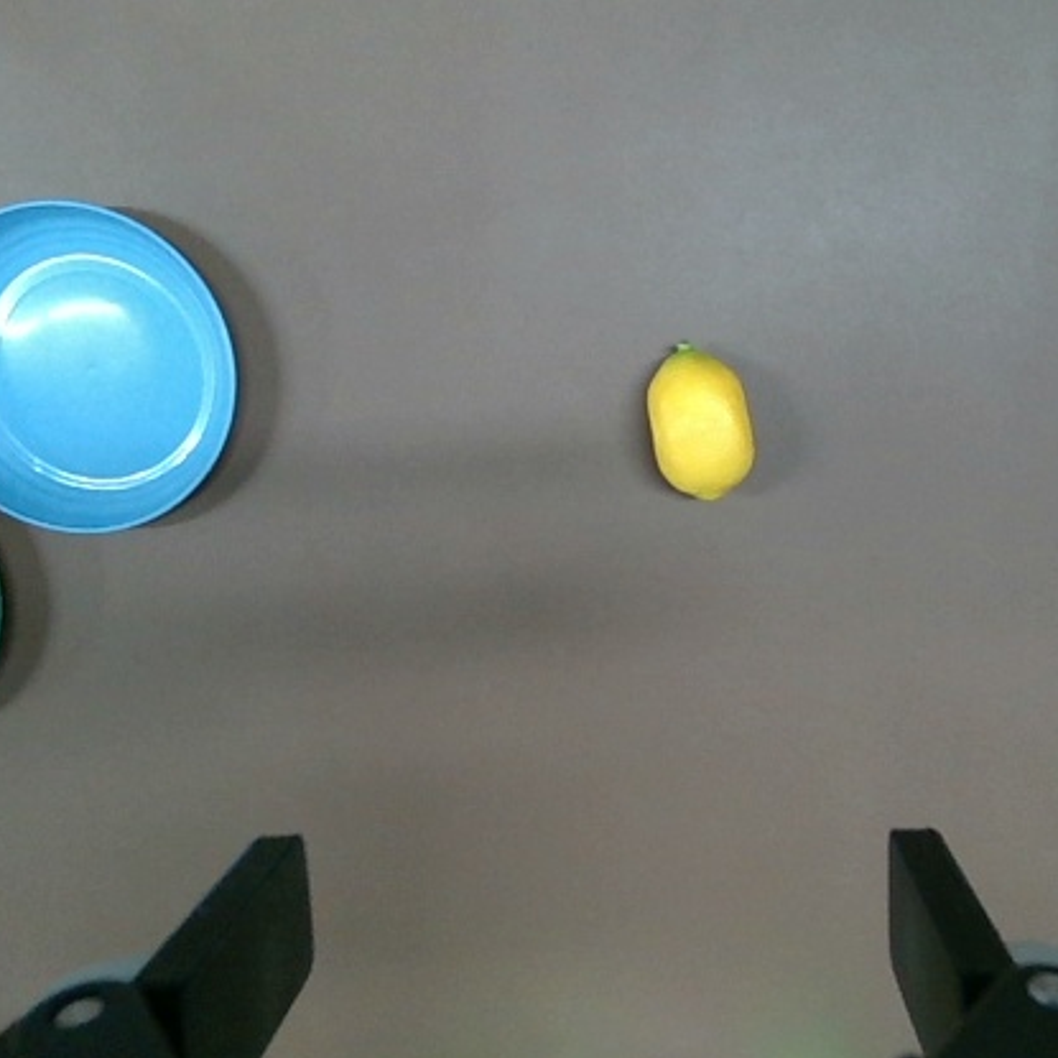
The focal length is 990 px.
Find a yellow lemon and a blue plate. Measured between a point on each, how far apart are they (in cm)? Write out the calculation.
Yellow lemon: at (697, 393), depth ~ 55.9 cm
Blue plate: at (67, 360), depth ~ 60.2 cm
Offset across the image ~ 38.6 cm
Depth offset = 60.2 - 55.9 = 4.3 cm
Total distance = sqrt(offset across the image**2 + depth offset**2) = sqrt(38.6**2 + 4.3**2) = 38.8 cm
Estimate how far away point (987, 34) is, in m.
0.570
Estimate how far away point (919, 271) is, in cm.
59.5
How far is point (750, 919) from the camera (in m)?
0.675
